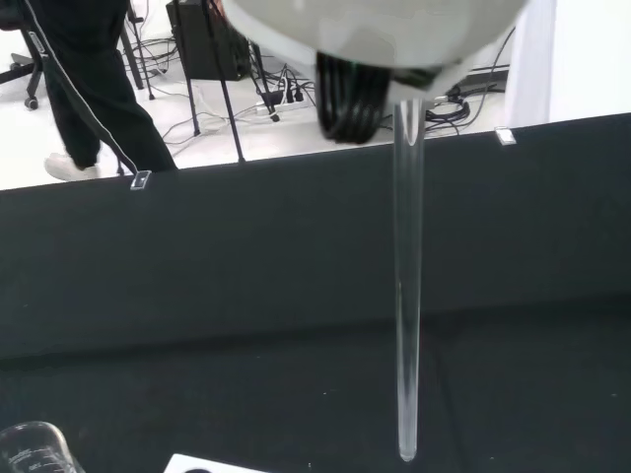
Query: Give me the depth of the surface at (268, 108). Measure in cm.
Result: 255.6 centimetres.
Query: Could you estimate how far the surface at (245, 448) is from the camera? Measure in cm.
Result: 48.3 centimetres.
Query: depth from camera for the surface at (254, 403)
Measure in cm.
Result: 51.7 centimetres.
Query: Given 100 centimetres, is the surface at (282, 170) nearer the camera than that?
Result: Yes.
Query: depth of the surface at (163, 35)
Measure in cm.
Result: 355.0 centimetres.
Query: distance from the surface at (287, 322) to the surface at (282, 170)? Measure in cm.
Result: 28.9 centimetres.
